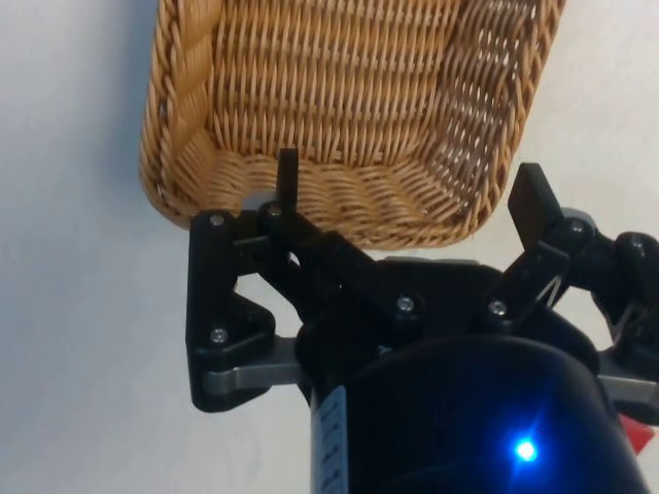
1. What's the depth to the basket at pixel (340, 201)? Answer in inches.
13.6 in
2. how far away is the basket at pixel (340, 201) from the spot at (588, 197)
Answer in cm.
18.9 cm
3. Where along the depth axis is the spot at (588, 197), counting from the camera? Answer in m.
0.429 m
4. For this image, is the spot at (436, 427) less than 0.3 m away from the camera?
yes
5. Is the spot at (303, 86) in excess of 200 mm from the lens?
yes
